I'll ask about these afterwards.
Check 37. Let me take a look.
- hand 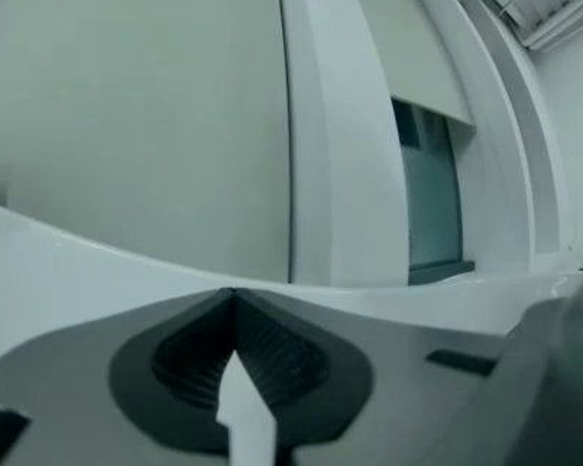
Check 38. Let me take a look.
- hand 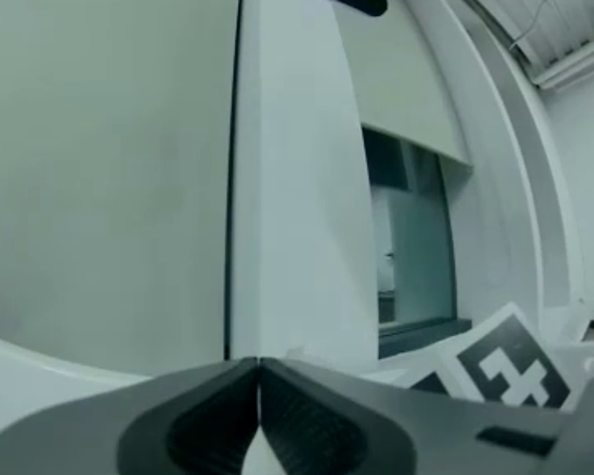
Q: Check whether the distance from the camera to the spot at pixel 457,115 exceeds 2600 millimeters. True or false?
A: False
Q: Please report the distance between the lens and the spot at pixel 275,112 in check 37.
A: 550 millimeters
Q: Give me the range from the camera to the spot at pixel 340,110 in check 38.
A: 444 millimeters
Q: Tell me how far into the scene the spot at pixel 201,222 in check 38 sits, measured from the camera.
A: 453 millimeters
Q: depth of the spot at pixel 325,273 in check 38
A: 362 millimeters
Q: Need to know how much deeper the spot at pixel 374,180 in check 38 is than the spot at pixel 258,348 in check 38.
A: 784 millimeters
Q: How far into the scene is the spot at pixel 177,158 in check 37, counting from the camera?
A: 453 millimeters
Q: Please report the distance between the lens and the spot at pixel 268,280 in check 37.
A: 558 millimeters
